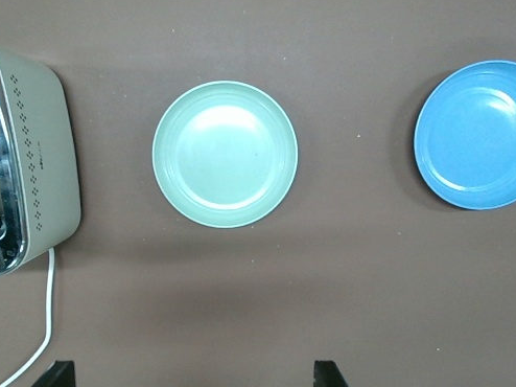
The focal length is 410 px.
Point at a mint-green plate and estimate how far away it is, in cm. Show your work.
Position in the image: (224, 140)
Opposite edges: (225, 82), (225, 227)
Size in the image = 227 − 82 = 145 px
Real size ≈ 19.9 cm
Depth = focal length × real size / size in the image = 410 × 19.9 / 145 = 56.3 cm
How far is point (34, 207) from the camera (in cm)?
44.3
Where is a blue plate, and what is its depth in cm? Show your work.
Position in the image: (482, 143)
Opposite edges: (483, 62), (483, 208)
Size in the image = 208 − 62 = 146 px
Real size ≈ 19.9 cm
Depth = focal length × real size / size in the image = 410 × 19.9 / 146 = 55.9 cm
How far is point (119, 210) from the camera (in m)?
0.596
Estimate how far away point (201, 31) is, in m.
0.550
